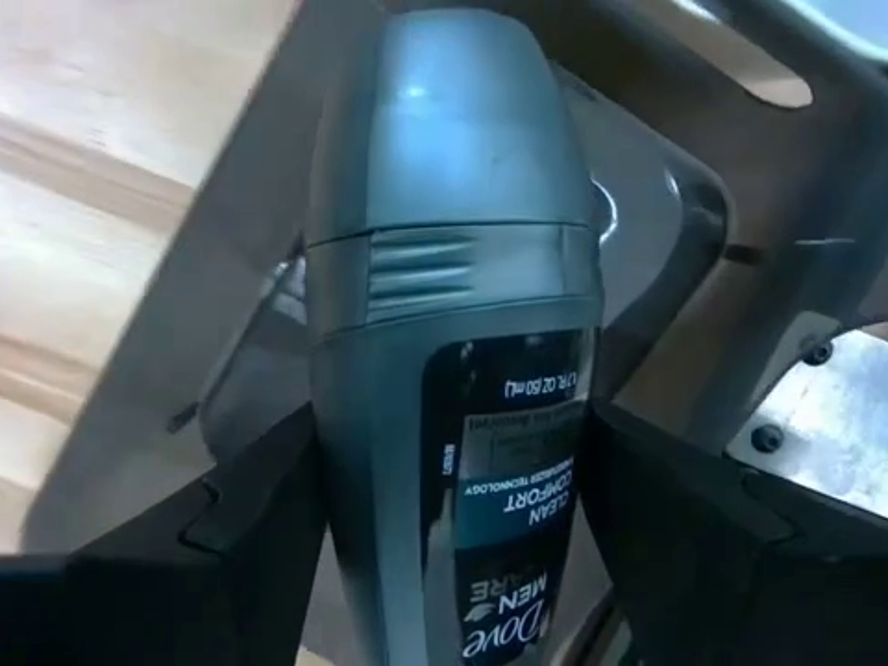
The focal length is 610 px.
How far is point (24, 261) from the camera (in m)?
0.208
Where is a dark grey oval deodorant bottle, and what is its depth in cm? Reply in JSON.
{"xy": [454, 274], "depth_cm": 8.0}
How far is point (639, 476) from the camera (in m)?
0.083
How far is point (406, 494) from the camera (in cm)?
8.4
